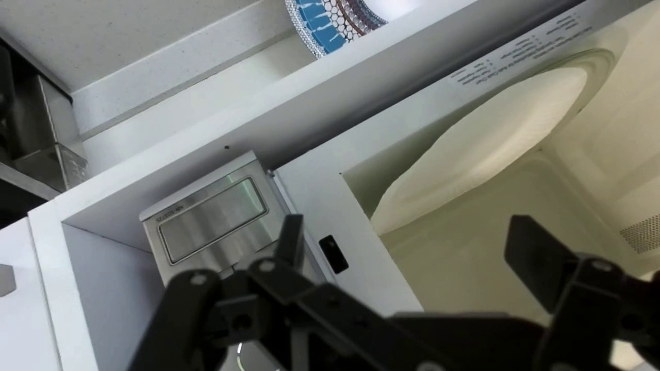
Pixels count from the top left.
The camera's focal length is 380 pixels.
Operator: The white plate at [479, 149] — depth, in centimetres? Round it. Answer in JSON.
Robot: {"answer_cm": 36}
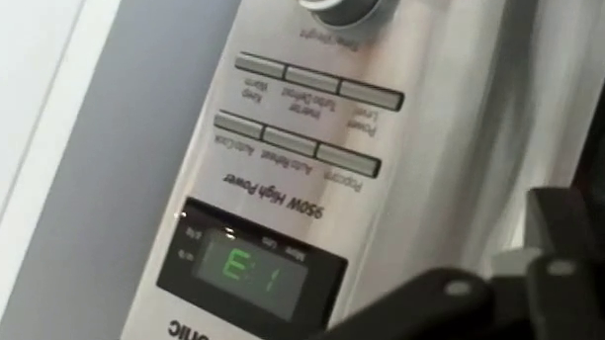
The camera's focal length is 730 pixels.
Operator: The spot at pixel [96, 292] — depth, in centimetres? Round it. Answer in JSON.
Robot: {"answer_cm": 31}
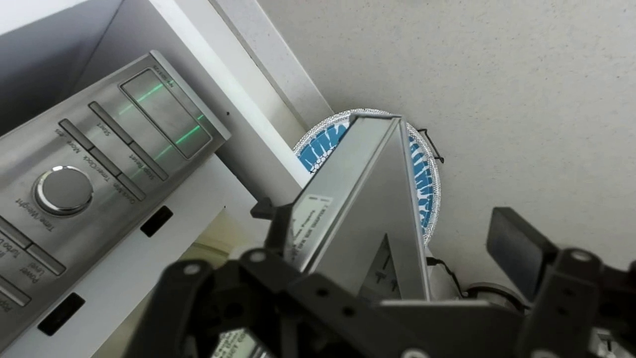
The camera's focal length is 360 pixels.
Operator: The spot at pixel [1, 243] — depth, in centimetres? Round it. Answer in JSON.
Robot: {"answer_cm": 20}
